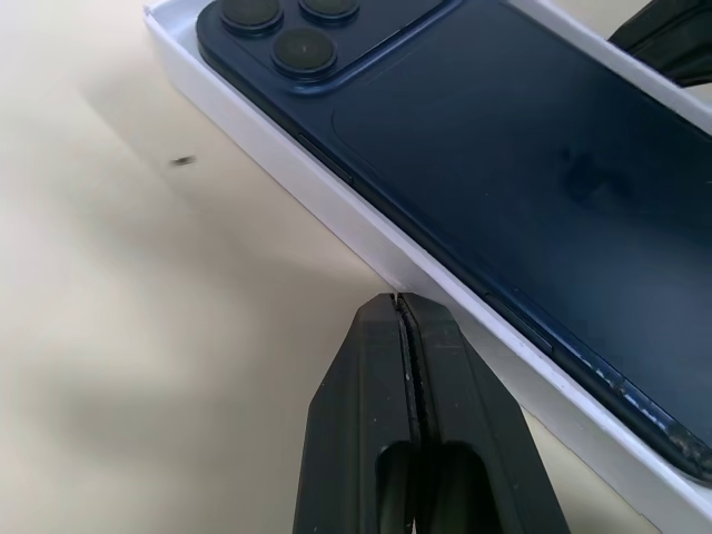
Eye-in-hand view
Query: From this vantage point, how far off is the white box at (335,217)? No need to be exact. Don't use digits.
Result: ten centimetres
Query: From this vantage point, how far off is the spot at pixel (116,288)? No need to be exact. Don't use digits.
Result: ten centimetres
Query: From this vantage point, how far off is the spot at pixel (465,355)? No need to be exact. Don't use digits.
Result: seven centimetres
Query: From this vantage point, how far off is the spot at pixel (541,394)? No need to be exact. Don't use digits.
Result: nine centimetres
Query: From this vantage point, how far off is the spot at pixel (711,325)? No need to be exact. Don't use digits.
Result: nine centimetres
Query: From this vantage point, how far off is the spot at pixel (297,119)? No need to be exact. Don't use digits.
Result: ten centimetres
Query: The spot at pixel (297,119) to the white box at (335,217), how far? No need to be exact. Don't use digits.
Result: two centimetres
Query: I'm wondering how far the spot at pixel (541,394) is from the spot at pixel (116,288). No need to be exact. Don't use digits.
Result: nine centimetres
